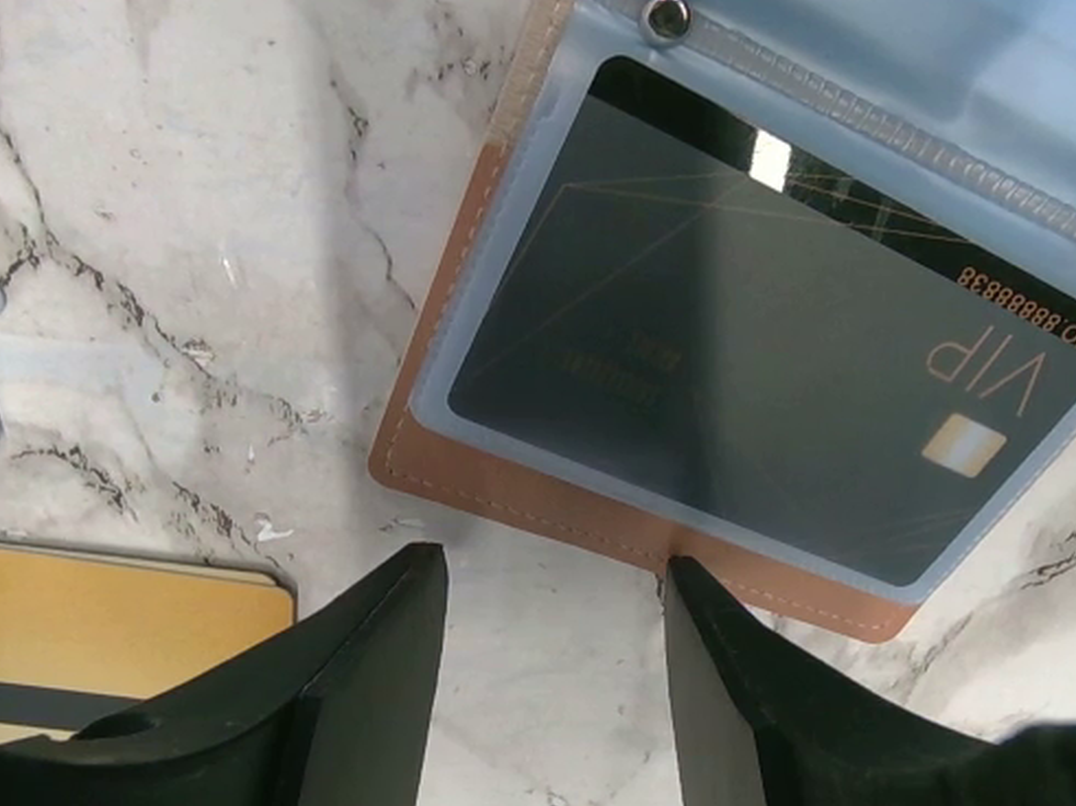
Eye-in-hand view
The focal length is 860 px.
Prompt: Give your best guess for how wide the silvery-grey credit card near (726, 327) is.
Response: 5.4 centimeters

